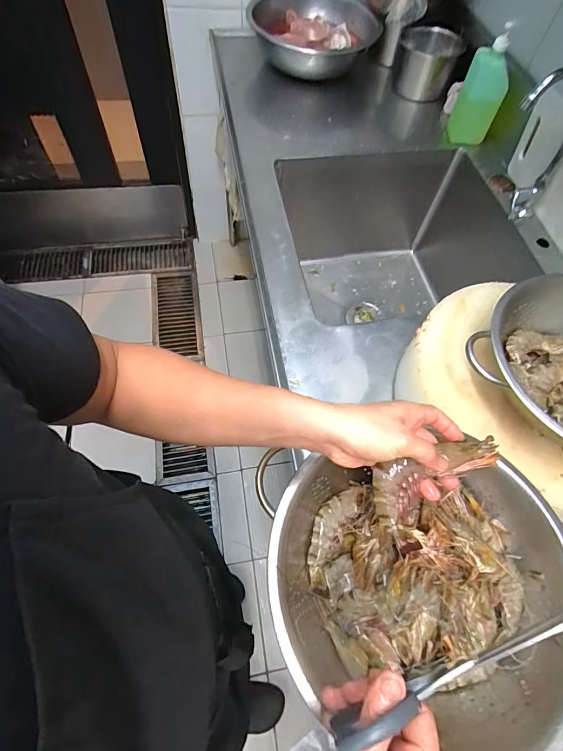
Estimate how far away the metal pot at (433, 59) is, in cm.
105.9
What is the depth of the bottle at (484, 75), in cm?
91.5
